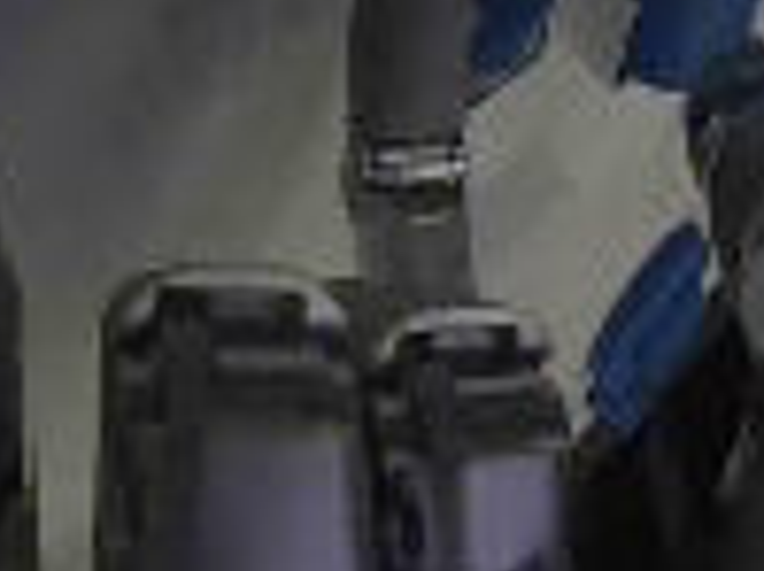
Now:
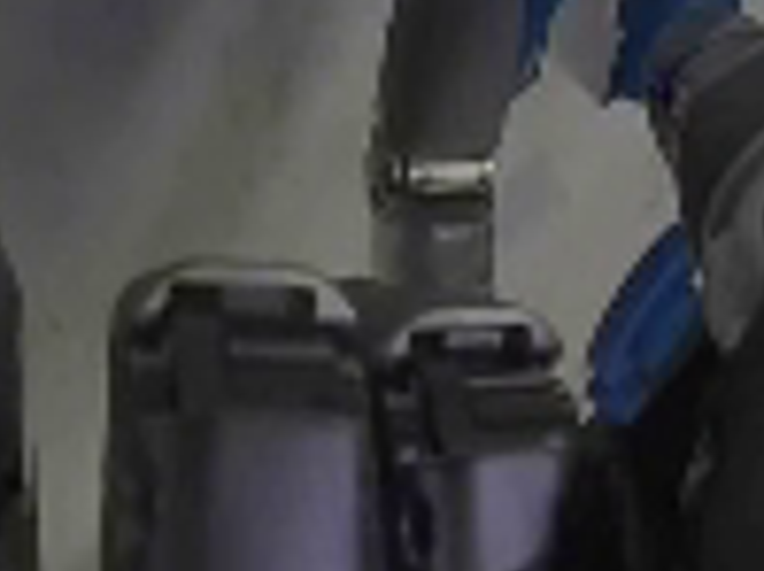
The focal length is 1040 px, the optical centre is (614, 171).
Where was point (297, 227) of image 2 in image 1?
[273, 217]
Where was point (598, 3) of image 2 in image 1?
out of view
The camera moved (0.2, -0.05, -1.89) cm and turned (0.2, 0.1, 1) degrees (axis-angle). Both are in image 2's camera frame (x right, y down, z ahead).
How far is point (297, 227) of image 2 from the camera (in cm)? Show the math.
Same point in image 1: (273, 217)
Lens distortion: too large to triangulate
Depth: about 17.1 cm
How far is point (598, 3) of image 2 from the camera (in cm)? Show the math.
Same point in image 1: out of view, so can't triangulate
Depth: about 19.7 cm
